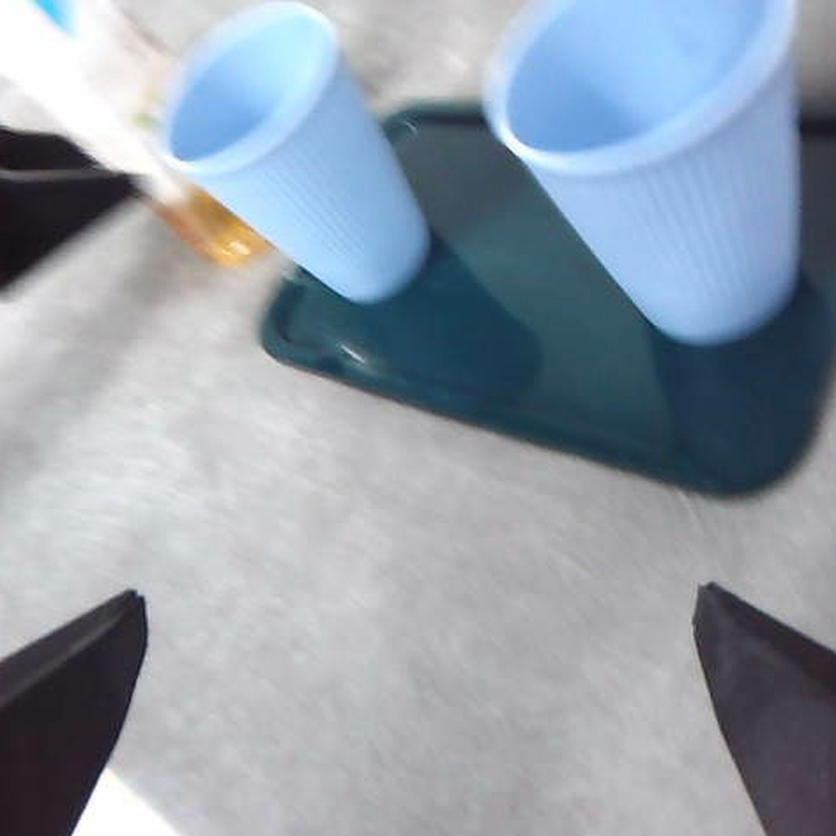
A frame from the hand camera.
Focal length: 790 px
To group a napkin with the blue cup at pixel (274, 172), which side of the photo, left or right, should it be placed on?
(A) left (B) right
A
After giving the photo a quarter turn to the left, is the gripper below or above the blue cup?
(A) above (B) below
A
